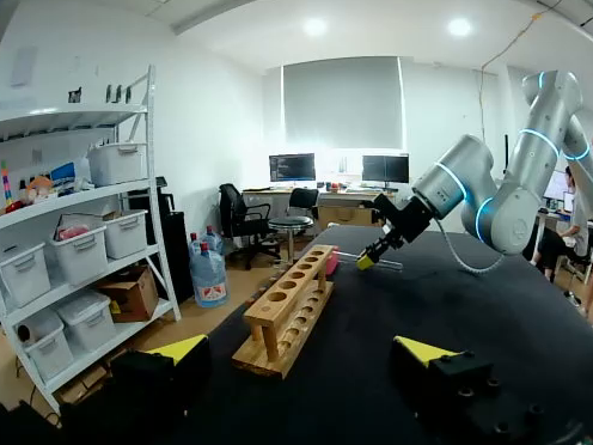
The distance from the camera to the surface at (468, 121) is 208 centimetres.
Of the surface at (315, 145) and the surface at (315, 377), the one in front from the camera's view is the surface at (315, 377).
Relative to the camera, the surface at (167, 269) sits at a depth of 152 centimetres.
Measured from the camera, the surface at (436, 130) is 228 centimetres away.
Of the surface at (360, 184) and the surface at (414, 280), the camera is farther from the surface at (360, 184).
